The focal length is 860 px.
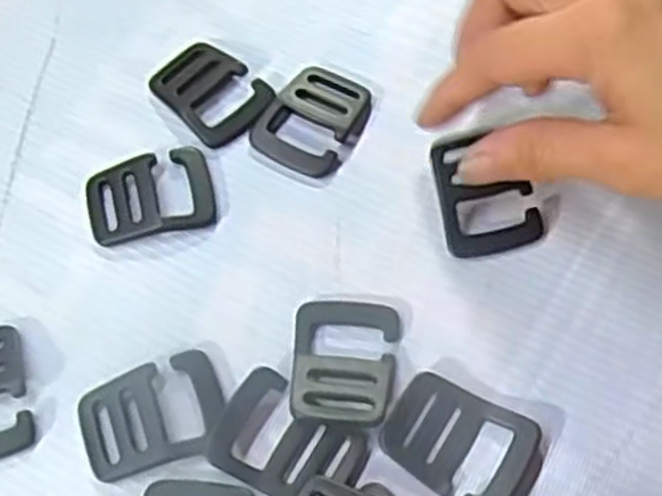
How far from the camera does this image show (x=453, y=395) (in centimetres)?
26.3

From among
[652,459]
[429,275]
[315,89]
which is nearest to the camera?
[652,459]

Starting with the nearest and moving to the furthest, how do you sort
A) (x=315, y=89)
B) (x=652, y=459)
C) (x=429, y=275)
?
(x=652, y=459) → (x=429, y=275) → (x=315, y=89)

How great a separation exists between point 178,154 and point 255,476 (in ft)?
0.387

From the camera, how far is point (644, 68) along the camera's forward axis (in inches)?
8.84

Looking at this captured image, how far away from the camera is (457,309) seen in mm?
280

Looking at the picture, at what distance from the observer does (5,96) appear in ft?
1.066

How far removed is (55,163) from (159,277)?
0.062 metres

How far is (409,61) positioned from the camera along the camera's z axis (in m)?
0.326

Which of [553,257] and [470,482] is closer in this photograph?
[470,482]

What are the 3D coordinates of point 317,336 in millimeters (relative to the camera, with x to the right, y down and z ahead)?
(-4, 28, 278)

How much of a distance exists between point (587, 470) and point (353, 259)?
9.9 cm

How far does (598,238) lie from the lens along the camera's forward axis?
28.8 centimetres

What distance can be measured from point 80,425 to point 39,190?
89 mm

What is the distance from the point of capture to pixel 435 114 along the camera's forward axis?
288 millimetres

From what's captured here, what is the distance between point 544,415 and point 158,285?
132 millimetres

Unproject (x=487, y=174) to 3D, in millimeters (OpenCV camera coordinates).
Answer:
(51, -24, 278)

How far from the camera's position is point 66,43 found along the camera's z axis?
1.104 feet

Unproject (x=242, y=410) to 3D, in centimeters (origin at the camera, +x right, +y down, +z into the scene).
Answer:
(-2.7, 4.9, 26.1)

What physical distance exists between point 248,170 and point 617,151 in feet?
0.421

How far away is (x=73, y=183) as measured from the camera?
1.007 feet

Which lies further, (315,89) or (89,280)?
(315,89)
